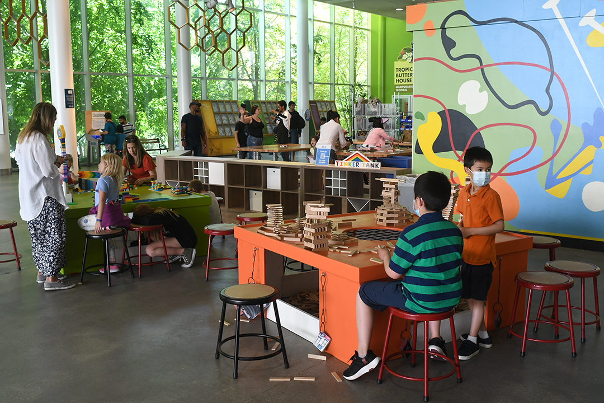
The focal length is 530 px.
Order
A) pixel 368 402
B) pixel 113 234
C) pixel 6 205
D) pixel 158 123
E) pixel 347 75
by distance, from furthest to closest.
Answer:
1. pixel 347 75
2. pixel 158 123
3. pixel 6 205
4. pixel 113 234
5. pixel 368 402

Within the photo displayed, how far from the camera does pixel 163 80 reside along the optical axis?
55.3 feet

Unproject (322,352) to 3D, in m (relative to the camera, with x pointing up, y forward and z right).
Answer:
(-0.98, 3.44, 0.13)

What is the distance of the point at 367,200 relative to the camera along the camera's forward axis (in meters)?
7.29

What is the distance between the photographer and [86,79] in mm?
15086

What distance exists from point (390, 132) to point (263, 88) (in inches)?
203

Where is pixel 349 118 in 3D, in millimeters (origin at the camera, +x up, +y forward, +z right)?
(3457, 22219, 1980)

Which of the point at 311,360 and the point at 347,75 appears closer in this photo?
the point at 311,360

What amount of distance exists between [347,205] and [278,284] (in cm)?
373

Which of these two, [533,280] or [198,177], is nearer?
[533,280]

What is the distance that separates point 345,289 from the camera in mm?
3227

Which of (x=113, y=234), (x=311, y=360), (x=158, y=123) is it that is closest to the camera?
(x=311, y=360)

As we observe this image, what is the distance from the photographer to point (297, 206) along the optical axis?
858 centimetres

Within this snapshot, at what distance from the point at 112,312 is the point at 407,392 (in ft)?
8.22

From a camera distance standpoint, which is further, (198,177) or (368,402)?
(198,177)

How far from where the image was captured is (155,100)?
54.8ft

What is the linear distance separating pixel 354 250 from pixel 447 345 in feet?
3.09

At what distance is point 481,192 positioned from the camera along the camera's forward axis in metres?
3.37

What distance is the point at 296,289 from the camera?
14.4ft

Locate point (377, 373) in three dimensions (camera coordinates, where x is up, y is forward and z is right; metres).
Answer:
(-1.02, 3.17, 0.45)

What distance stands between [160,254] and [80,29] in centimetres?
1176

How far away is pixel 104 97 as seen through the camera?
15500 mm

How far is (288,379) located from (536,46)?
5.19 metres
